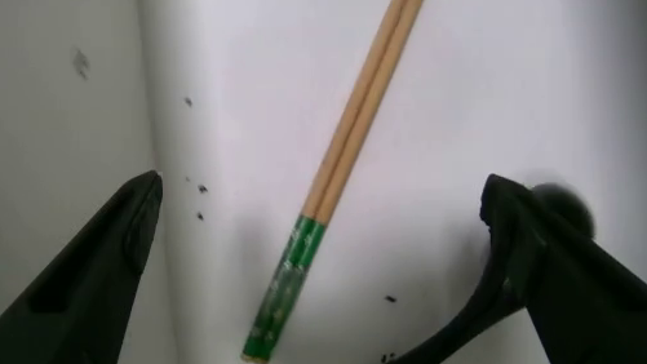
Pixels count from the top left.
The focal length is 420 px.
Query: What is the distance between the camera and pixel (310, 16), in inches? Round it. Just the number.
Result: 8
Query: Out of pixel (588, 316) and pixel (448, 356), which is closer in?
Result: pixel (588, 316)
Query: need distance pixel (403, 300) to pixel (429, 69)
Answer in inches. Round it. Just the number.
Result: 4
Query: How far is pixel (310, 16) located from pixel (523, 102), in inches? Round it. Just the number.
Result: 4
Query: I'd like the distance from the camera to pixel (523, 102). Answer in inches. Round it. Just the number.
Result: 7
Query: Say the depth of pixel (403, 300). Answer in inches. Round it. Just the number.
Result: 7
